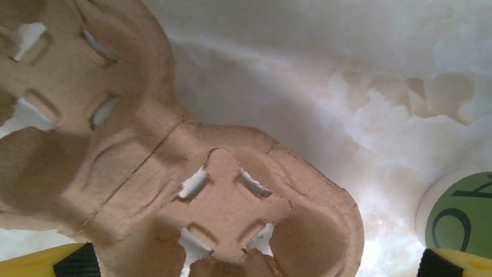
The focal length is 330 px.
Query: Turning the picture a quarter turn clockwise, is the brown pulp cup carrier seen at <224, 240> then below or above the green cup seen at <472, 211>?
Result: above
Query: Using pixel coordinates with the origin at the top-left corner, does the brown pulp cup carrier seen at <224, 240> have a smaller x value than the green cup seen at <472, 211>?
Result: yes
